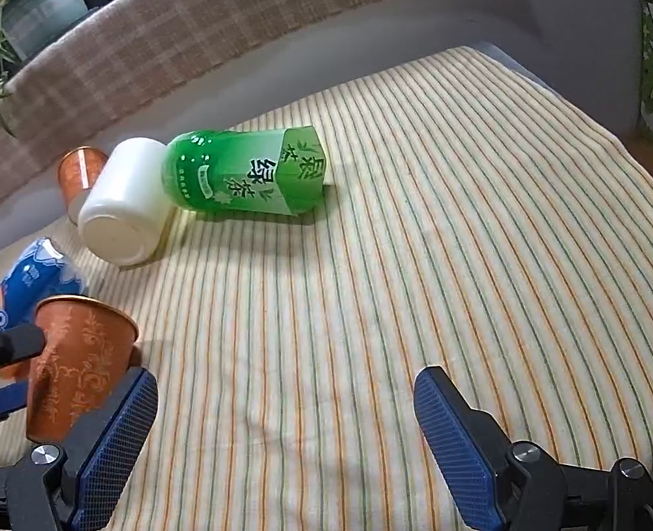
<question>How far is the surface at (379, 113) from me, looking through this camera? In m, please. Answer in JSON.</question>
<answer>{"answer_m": 0.334}</answer>
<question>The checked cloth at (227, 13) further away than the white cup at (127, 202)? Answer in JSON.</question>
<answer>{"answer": true}</answer>
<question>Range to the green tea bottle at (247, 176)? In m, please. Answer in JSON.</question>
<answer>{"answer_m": 0.247}</answer>
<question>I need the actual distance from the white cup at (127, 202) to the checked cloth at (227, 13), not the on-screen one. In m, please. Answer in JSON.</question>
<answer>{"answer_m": 0.244}</answer>
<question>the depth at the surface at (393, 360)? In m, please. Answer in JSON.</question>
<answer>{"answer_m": 0.187}</answer>
